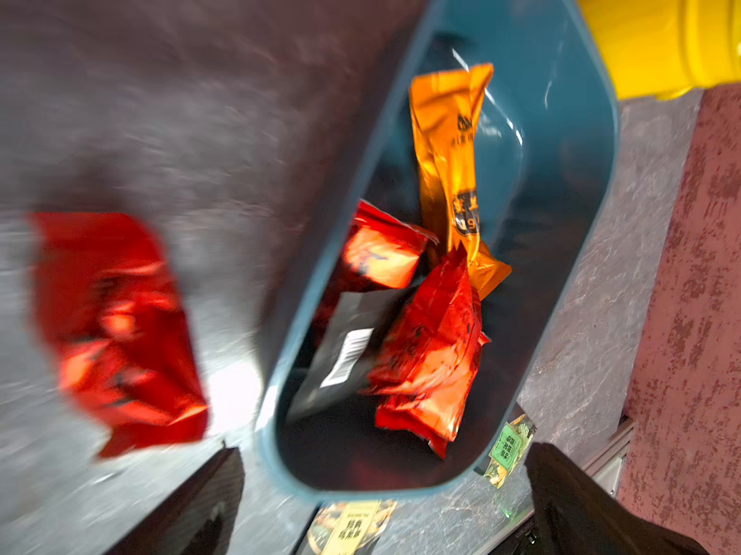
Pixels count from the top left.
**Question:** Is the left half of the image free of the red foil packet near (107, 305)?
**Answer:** No.

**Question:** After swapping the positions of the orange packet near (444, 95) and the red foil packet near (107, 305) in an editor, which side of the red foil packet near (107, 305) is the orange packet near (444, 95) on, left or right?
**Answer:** Left.

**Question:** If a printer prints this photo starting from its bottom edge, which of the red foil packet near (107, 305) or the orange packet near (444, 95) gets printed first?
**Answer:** The red foil packet.

